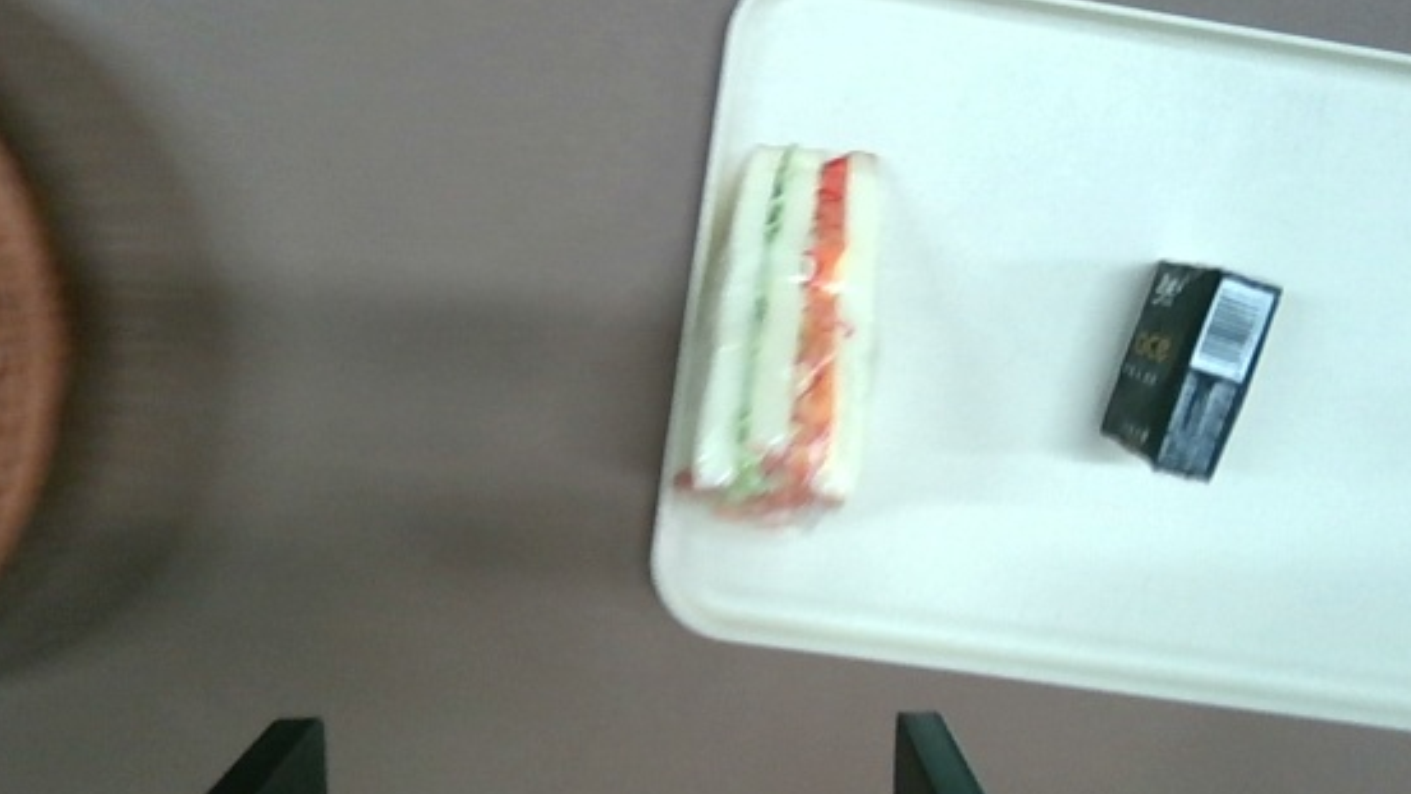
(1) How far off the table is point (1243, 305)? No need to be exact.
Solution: roughly 5 centimeters
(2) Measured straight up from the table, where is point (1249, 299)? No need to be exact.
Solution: roughly 5 centimeters
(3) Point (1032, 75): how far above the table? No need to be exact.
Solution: roughly 0 centimeters
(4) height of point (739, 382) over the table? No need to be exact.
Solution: roughly 9 centimeters
